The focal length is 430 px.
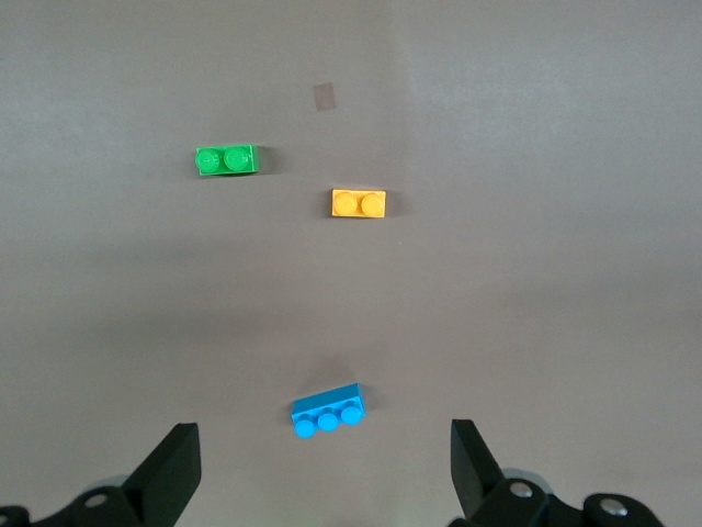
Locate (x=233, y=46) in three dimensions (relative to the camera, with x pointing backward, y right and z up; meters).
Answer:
(-0.488, -0.141, 0.256)

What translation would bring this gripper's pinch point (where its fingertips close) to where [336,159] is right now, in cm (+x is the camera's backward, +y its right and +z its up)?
(-36.0, -1.2, 19.6)

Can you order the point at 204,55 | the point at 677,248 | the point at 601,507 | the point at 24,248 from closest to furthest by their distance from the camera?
1. the point at 601,507
2. the point at 204,55
3. the point at 24,248
4. the point at 677,248

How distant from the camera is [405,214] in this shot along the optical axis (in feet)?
1.783

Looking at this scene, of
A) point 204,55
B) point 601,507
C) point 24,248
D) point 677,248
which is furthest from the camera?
point 677,248

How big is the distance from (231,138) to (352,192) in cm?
16.2

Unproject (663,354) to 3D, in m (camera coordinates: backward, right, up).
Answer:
(-0.604, 0.442, -0.123)

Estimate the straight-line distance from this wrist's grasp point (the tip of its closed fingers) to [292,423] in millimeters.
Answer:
477

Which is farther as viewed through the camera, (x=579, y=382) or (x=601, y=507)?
(x=579, y=382)

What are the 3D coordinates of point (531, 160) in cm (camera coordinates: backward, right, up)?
(-53.3, 22.3, 13.5)

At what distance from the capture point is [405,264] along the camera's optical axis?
55.8 cm

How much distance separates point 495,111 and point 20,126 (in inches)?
22.37

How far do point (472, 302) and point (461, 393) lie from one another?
0.449ft

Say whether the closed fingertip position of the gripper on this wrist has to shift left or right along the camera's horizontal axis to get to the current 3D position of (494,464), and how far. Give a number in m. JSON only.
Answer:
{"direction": "right", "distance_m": 0.049}

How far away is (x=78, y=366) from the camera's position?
57.3 centimetres

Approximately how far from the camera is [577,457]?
0.641 metres

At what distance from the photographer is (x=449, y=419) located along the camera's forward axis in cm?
61.7

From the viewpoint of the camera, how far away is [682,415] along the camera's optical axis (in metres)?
0.630

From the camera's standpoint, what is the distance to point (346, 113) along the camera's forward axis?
512 millimetres

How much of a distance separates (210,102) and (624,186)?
1.740 ft

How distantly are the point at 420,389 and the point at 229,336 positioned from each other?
275 millimetres

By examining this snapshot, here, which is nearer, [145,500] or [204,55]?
[145,500]

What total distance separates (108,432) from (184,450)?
574 mm

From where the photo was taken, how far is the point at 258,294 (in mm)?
560

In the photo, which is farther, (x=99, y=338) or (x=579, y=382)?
(x=579, y=382)

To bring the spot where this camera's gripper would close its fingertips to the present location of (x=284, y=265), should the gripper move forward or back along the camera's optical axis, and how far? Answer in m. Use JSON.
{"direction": "forward", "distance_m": 0.388}

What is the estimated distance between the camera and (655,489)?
0.660 meters
